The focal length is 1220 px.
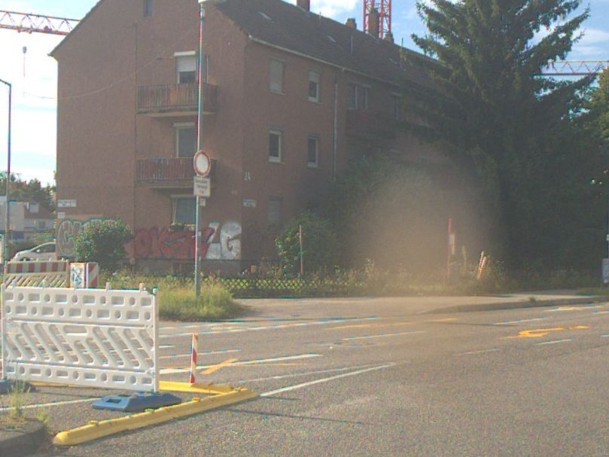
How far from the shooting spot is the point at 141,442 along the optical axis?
31.0ft

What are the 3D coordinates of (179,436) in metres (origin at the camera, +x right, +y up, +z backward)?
(-1.00, -1.59, -9.72)

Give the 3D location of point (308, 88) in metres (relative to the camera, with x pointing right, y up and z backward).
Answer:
(0.16, 5.79, -52.96)

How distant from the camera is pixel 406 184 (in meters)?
50.1

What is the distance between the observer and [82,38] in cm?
5197

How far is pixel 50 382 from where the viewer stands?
12.6m

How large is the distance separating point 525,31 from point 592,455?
47.0 meters

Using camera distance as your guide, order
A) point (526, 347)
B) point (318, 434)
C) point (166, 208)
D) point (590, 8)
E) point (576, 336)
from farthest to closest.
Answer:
point (590, 8), point (166, 208), point (576, 336), point (526, 347), point (318, 434)

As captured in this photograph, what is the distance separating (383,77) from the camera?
59.7m

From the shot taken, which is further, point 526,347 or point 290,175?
point 290,175

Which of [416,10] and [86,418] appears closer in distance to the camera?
[86,418]

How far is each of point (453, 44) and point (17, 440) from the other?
46580 mm

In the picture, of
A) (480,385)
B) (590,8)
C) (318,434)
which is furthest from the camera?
(590,8)

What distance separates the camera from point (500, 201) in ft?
170

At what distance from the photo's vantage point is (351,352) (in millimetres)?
18481

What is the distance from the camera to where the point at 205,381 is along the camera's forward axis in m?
14.0

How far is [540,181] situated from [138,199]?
56.7 feet

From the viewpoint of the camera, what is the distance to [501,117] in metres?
52.8

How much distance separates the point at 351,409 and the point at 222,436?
2.34 m

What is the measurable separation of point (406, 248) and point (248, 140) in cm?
761

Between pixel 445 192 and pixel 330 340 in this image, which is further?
pixel 445 192

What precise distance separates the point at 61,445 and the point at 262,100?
1611 inches

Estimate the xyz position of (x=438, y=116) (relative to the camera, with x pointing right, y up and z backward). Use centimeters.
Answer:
(586, 468, -5347)
